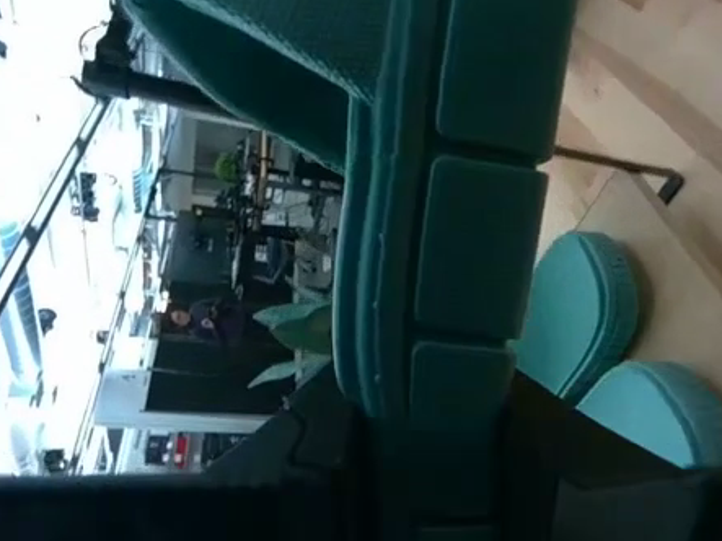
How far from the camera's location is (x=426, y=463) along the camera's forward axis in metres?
0.078

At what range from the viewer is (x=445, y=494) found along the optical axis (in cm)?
7.9

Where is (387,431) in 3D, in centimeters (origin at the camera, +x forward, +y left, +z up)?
(7.7, -0.4, -2.4)

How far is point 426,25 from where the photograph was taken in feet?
0.227

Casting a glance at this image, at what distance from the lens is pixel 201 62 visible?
11.0 cm

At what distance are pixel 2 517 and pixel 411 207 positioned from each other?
5.5 centimetres

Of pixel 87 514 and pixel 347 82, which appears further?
pixel 347 82

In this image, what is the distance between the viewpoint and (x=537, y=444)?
2.61 inches

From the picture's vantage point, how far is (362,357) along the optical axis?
0.252 feet

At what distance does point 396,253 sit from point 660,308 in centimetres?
27.5

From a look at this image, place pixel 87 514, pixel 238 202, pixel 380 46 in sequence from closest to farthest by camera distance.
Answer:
pixel 87 514 < pixel 380 46 < pixel 238 202

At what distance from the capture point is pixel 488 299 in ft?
0.246

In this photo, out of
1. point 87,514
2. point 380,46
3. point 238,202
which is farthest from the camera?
point 238,202

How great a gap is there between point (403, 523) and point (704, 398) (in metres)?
0.231

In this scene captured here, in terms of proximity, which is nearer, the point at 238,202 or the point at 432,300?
the point at 432,300

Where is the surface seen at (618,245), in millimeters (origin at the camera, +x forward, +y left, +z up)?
(327, -160, 16)

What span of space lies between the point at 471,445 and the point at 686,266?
0.850ft

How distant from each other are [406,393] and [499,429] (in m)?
0.014

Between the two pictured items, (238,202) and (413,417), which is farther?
(238,202)

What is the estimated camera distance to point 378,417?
7.7 centimetres

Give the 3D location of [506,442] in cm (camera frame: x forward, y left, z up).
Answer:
(7.5, -2.1, -2.5)

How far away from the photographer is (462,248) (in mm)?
74
